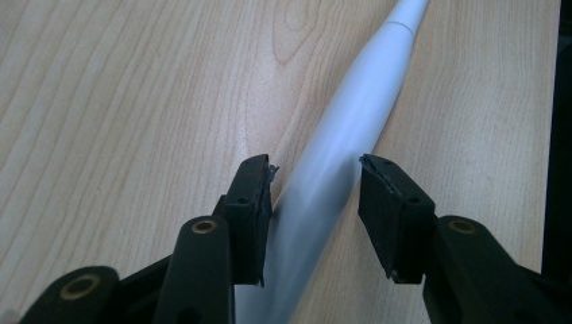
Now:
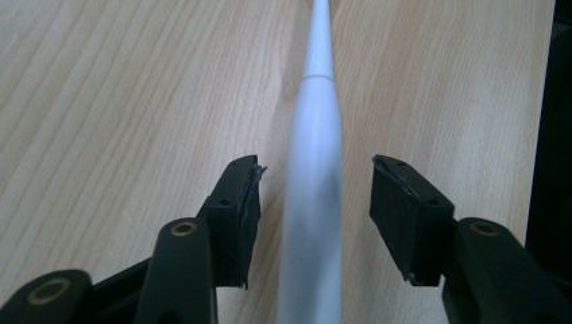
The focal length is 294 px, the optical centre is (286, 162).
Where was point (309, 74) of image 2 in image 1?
moved
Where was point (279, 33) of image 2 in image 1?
[243, 94]
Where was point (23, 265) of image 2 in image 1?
out of view
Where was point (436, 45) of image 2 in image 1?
[424, 97]
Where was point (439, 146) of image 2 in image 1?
hidden
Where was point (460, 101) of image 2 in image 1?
[455, 164]
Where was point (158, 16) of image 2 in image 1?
[104, 84]
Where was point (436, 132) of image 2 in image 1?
hidden
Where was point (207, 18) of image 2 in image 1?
[159, 82]
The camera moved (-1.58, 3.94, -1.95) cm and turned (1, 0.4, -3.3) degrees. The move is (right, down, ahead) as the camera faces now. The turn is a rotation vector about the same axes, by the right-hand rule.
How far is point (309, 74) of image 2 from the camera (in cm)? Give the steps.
Same point in image 1: it moved, so can't triangulate
Estimated depth ~ 13.8 cm
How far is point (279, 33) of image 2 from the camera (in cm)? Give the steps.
Same point in image 1: (243, 94)
Lens distortion: small
With the camera's turn undone = (243, 94) rotated by (-1, -0.4, 3.3) degrees = (245, 97)
Parallax in y = 97 - 33 = 64 px
Pixels from centre = 97 - 162 = -65 px
Depth = (focal length * move down - pixels from centre * move ahead) / parallax = (294 * 3.94 - (-65) * (-1.95)) / 64 = (1158.36 - 126.75) / 64 = 1031.61 / 64 = 16.1 cm
